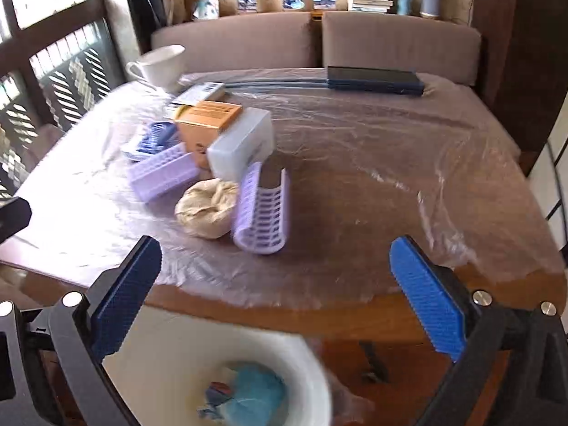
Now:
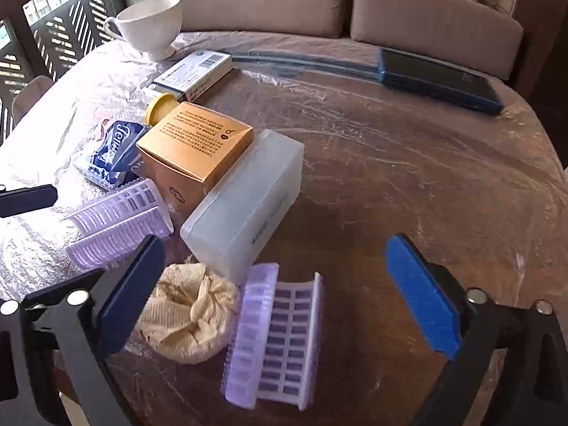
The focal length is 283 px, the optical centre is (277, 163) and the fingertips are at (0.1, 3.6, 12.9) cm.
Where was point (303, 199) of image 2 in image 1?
[276, 151]
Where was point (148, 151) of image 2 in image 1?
[183, 122]
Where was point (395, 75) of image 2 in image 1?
[335, 80]
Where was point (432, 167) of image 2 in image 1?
[365, 128]
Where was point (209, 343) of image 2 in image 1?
[224, 212]
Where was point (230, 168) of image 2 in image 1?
[231, 124]
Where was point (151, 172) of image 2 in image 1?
[184, 137]
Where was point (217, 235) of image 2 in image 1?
[226, 148]
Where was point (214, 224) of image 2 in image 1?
[224, 144]
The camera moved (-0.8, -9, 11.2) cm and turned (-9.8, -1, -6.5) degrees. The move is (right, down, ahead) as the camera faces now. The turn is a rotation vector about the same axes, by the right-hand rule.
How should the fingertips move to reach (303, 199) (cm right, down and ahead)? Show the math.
In image 1: (276, 151)
Lens distortion: small
Without the rotation = (276, 151) rotated by (9.8, 1, 6.5) degrees = (285, 102)
Disparity in y = 102 − 199 = -97 px
Pixels from centre = 102 − 163 = -61 px
Depth = (focal length × move down − pixels from centre × move ahead) ÷ disparity = (283 × (-9) − (-61) × 11.2) ÷ (-97) = (-2547 − (-683.2)) ÷ (-97) = -1863.8 ÷ (-97) = 19.2 cm
Right of the camera = (x − centre x) × depth ÷ focal length = (303 − 277) × 19.2 ÷ 283 = 1.8 cm
Down from the camera = (y − centre y) × depth ÷ focal length = (199 − 163) × 19.2 ÷ 283 = 2.4 cm
From the fingertips = (right, down, depth) − fingertips = (1.8, 2.4, 19.2) − (0.1, 3.6, 12.9) = (1.7, -1.2, 6.3) cm
If I closed now, would that point be between the fingertips? no
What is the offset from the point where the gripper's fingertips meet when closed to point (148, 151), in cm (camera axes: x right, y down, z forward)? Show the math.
In image 1: (183, 122)
Lens distortion: small
Without the rotation = (183, 122) rotated by (9.8, 1, 6.5) degrees = (193, 61)
Disparity in y = 61 − 151 = -90 px
Pixels from centre = 61 − 163 = -102 px
Depth = (focal length × move down − pixels from centre × move ahead) ÷ disparity = (283 × (-9) − (-102) × 11.2) ÷ (-90) = (-2547 − (-1142.4)) ÷ (-90) = -1404.6 ÷ (-90) = 15.6 cm
Right of the camera ≈ -7.8 cm
Down from the camera ≈ -0.7 cm
From the fingertips = (right, down, depth) − fingertips = (-7.8, -0.7, 15.6) − (0.1, 3.6, 12.9) = (-7.9, -4.3, 2.7) cm
If I closed now, would that point be between the fingertips? no
